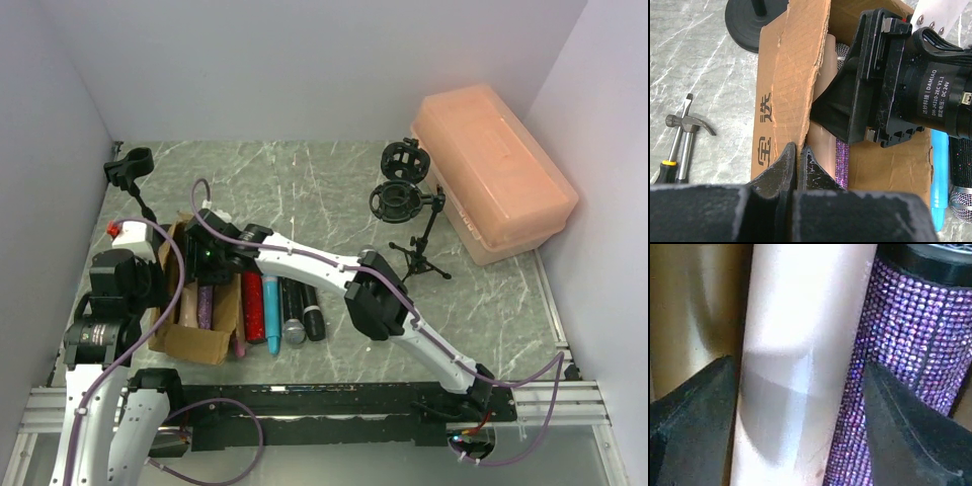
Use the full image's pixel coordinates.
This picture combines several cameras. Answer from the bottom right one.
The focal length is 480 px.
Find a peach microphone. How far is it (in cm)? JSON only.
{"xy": [809, 255], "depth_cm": 11.2}
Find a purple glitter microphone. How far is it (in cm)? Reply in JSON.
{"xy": [930, 322], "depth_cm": 13.2}
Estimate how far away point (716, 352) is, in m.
0.144
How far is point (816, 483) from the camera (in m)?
0.153
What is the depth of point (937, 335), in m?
0.134
